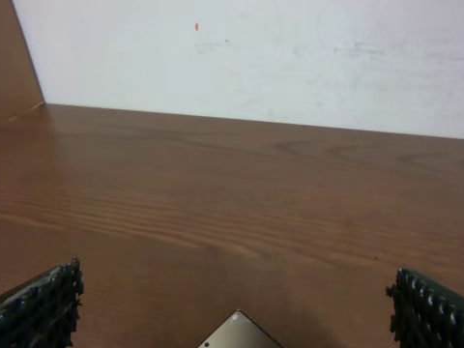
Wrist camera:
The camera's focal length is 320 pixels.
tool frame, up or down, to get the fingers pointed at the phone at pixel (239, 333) down
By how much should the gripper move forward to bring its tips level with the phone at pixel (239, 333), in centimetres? 9.2
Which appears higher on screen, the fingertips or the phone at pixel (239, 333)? the fingertips
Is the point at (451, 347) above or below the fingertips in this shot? below
